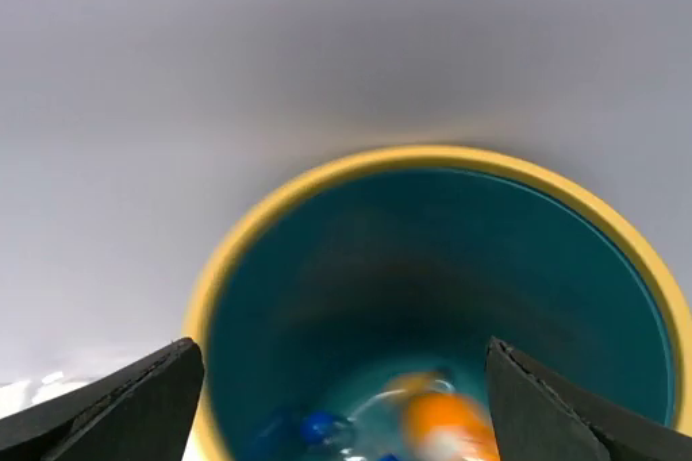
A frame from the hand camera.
Robot, is the bin at (x=435, y=158) under 400 mm from your finger tips? Write 1 for yes and 0 for no.
1

